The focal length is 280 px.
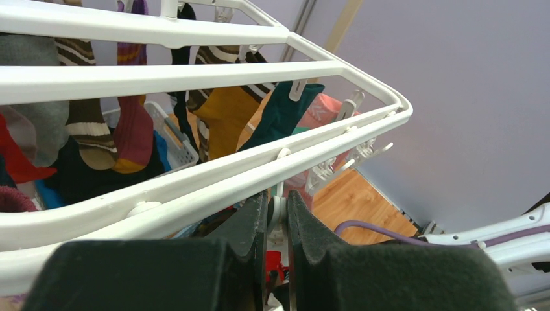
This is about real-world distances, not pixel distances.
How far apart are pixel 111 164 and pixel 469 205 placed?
0.894 metres

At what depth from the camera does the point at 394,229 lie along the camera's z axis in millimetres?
810

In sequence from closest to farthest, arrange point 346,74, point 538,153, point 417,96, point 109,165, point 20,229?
point 20,229 < point 346,74 < point 109,165 < point 538,153 < point 417,96

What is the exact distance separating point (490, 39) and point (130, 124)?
0.773 m

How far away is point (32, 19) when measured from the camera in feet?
0.563

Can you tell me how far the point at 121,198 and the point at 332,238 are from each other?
70 millimetres

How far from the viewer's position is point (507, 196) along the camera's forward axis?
705 mm

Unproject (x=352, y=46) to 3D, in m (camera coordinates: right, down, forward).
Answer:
(0.217, -0.335, 0.833)

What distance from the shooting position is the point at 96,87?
144 millimetres

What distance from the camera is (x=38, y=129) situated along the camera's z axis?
38.3 cm

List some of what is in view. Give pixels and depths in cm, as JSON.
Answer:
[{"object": "clip", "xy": [275, 205], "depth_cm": 12.5}]

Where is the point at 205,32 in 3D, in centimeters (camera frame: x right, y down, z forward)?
(-7.1, -12.0, 26.6)

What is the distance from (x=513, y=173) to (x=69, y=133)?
952mm

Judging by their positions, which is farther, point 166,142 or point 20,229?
point 166,142

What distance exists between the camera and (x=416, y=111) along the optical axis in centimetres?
77.7

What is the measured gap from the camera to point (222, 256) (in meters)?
0.035

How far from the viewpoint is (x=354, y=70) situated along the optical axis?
0.296 m

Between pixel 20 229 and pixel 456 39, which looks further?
pixel 456 39
